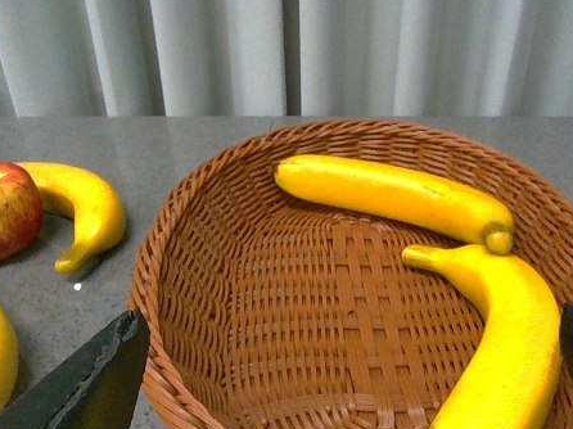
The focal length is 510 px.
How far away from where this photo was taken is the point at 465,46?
62.1 centimetres

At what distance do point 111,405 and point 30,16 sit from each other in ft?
2.096

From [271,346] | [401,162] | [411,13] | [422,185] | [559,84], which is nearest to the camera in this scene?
[271,346]

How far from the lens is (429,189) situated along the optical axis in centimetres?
36.5

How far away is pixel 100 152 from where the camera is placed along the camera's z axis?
1.825 ft

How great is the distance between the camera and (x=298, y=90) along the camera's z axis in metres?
0.645

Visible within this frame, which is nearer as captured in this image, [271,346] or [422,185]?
[271,346]

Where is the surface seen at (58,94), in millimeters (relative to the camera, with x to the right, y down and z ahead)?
(-292, -154, 655)

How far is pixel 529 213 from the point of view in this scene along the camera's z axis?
0.339m

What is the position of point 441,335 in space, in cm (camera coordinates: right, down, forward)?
(9.2, 7.2, 30.2)

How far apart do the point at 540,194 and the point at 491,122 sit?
1.049ft

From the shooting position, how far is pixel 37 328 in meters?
0.328

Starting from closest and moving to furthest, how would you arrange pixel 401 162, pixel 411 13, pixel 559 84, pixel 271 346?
pixel 271 346 → pixel 401 162 → pixel 411 13 → pixel 559 84

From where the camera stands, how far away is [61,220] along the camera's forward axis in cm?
43.2

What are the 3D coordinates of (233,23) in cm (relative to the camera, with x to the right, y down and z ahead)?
(-6.4, -22.9, 61.0)

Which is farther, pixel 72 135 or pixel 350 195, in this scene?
pixel 72 135

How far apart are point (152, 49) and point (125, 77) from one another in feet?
0.159

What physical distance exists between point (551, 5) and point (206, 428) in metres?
0.622

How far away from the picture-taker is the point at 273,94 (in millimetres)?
634

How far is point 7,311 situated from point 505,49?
578 mm

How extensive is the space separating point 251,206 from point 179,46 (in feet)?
0.998

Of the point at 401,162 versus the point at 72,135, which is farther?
the point at 72,135

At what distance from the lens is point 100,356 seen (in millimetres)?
85
